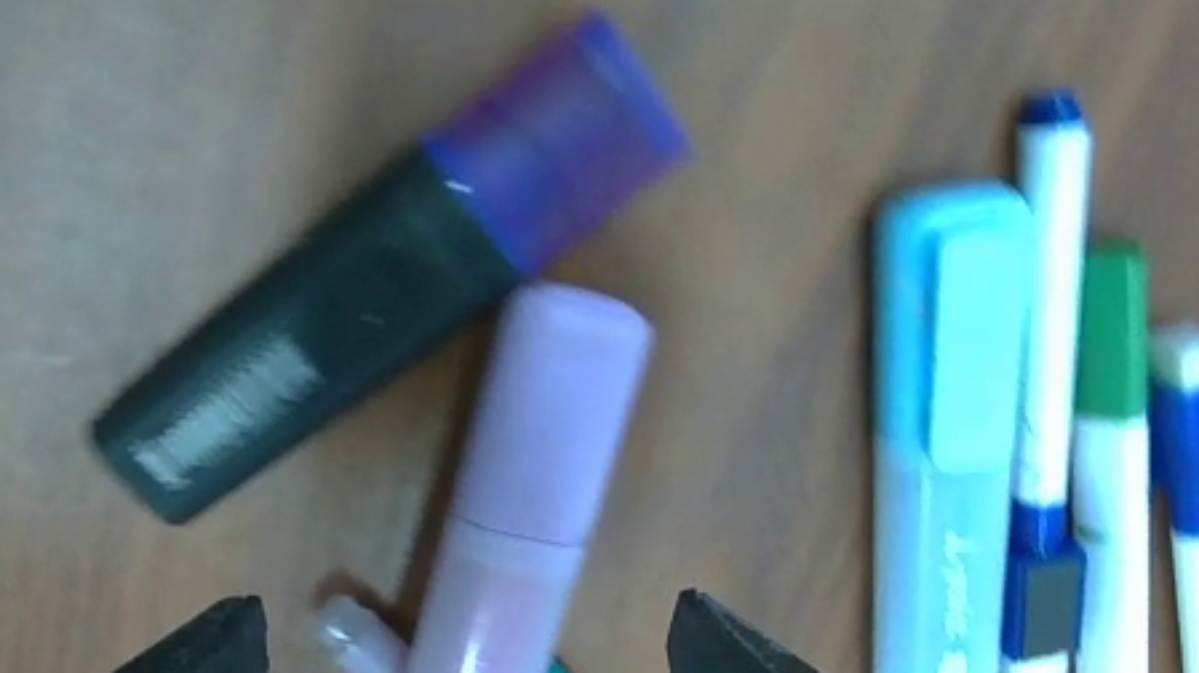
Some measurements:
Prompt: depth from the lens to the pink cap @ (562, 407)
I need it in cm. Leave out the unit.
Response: 16.6

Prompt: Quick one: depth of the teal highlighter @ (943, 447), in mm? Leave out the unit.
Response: 176

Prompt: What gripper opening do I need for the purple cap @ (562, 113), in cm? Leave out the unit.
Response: 3.2

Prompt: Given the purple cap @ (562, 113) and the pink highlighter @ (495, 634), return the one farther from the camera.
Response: pink highlighter

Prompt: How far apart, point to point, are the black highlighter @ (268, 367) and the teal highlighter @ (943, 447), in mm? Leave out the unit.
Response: 113

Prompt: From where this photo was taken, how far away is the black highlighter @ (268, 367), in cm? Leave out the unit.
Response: 16.5

